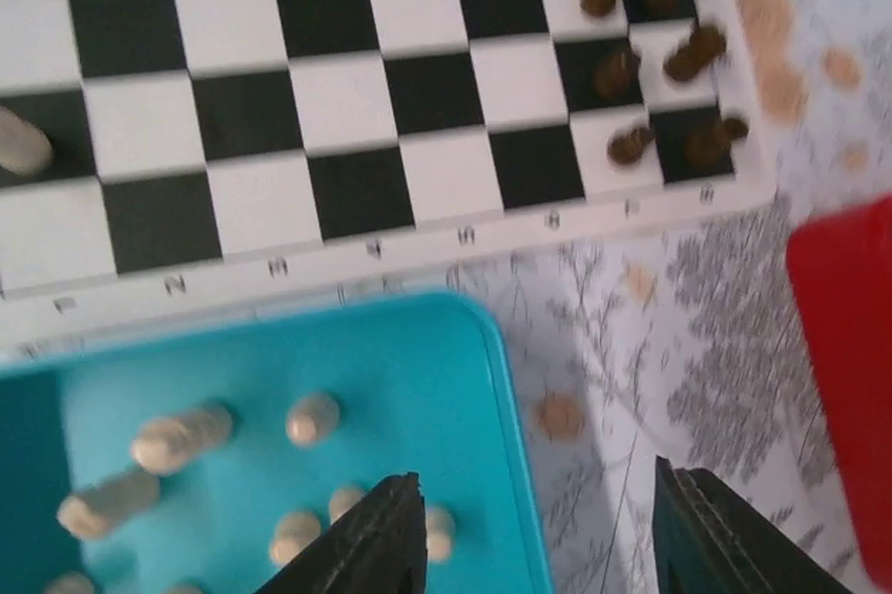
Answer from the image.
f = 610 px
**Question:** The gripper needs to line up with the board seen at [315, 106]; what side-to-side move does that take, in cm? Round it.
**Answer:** 10 centimeters left

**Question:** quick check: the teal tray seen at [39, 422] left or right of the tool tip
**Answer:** left

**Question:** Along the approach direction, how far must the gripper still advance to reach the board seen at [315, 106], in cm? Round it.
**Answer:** 18 centimeters

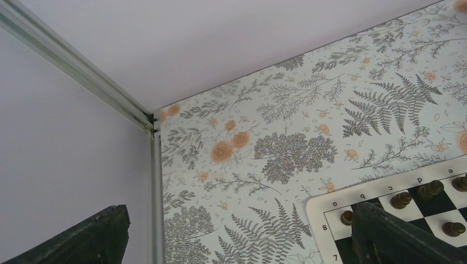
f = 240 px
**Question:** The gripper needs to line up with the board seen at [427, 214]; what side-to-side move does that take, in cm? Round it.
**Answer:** 23 centimeters right

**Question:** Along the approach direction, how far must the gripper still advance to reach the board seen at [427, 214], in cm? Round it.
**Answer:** 15 centimeters

